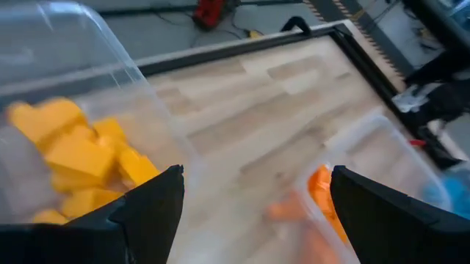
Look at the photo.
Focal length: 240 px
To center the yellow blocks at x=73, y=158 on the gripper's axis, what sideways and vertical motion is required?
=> You'd move 20.7 centimeters to the left and 6.8 centimeters down.
